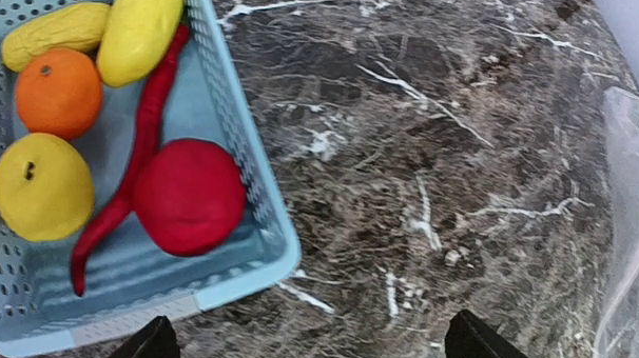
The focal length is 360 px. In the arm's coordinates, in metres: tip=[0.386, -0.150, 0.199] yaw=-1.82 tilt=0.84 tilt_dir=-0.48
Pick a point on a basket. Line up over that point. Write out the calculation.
Basket: pixel (32, 313)
Where the gripper would land: (254, 305)
Error right in the picture ≈ -0.173 m
Error up in the picture ≈ -0.025 m
Picture right, in the arm's axes = (cos(yaw), sin(yaw)) = (cos(-1.82), sin(-1.82)) = (-0.247, -0.969)
Picture up, in the arm's axes = (-sin(yaw), cos(yaw)) = (0.969, -0.247)
Move = error right × picture right + error up × picture up = -0.173 × (-0.247, -0.969) + (-0.025) × (0.969, -0.247) = (0.019, 0.174) m
Target = tip + move = (0.386, -0.150) + (0.019, 0.174) = (0.405, 0.024) m
Distance to move = √(0.019² + 0.174²) = 0.175 m
Already lined up (within 0.02 m)? 0.175 ≥ 0.02, so no
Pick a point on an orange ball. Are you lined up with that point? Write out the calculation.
Orange ball: pixel (57, 91)
Where the gripper would land: (254, 305)
Error right in the picture ≈ -0.156 m
Error up in the picture ≈ 0.135 m
Picture right, in the arm's axes = (cos(yaw), sin(yaw)) = (cos(-1.82), sin(-1.82)) = (-0.247, -0.969)
Picture up, in the arm's axes = (-sin(yaw), cos(yaw)) = (0.969, -0.247)
Move = error right × picture right + error up × picture up = -0.156 × (-0.247, -0.969) + 0.135 × (0.969, -0.247) = (0.169, 0.118) m
Target = tip + move = (0.386, -0.150) + (0.169, 0.118) = (0.555, -0.032) m
Distance to move = √(0.169² + 0.118²) = 0.206 m
Lined up (within 0.02 m)? 0.206 ≥ 0.02, so no
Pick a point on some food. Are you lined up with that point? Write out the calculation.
Food: pixel (147, 12)
Where the gripper would land: (254, 305)
Error right in the picture ≈ -0.100 m
Error up in the picture ≈ 0.205 m
Picture right, in the arm's axes = (cos(yaw), sin(yaw)) = (cos(-1.82), sin(-1.82)) = (-0.247, -0.969)
Picture up, in the arm's axes = (-sin(yaw), cos(yaw)) = (0.969, -0.247)
Move = error right × picture right + error up × picture up = -0.100 × (-0.247, -0.969) + 0.205 × (0.969, -0.247) = (0.223, 0.046) m
Target = tip + move = (0.386, -0.150) + (0.223, 0.046) = (0.609, -0.104) m
Distance to move = √(0.223² + 0.046²) = 0.228 m
Lined up (within 0.02 m)? 0.228 ≥ 0.02, so no
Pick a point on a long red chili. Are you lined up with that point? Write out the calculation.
Long red chili: pixel (160, 81)
Where the gripper would land: (254, 305)
Error right in the picture ≈ -0.087 m
Error up in the picture ≈ 0.172 m
Picture right, in the arm's axes = (cos(yaw), sin(yaw)) = (cos(-1.82), sin(-1.82)) = (-0.247, -0.969)
Picture up, in the arm's axes = (-sin(yaw), cos(yaw)) = (0.969, -0.247)
Move = error right × picture right + error up × picture up = -0.087 × (-0.247, -0.969) + 0.172 × (0.969, -0.247) = (0.188, 0.042) m
Target = tip + move = (0.386, -0.150) + (0.188, 0.042) = (0.574, -0.108) m
Distance to move = √(0.188² + 0.042²) = 0.193 m
Lined up (within 0.02 m)? 0.193 ≥ 0.02, so no
